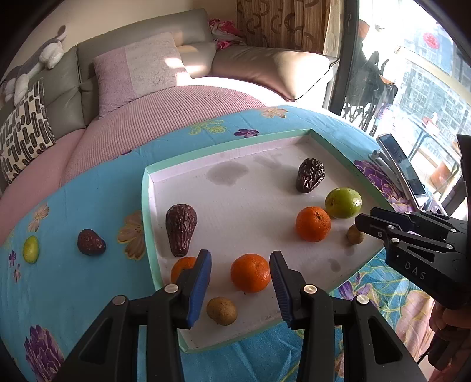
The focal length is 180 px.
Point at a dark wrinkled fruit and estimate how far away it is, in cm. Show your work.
Position in the image: (180, 219)
Edges: (166, 230), (194, 230)
Span in the image = 194 − 166 = 28 px
Physical span ≈ 2.9 cm
Depth = focal length × physical span ÷ span in the image = 180 × 2.9 ÷ 28 = 18.6 cm
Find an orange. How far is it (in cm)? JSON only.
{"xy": [249, 269], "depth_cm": 14.3}
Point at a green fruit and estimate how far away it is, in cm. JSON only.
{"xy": [342, 202], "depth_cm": 18.3}
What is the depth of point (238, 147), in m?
0.268
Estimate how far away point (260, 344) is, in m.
0.128
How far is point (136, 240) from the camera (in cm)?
19.5
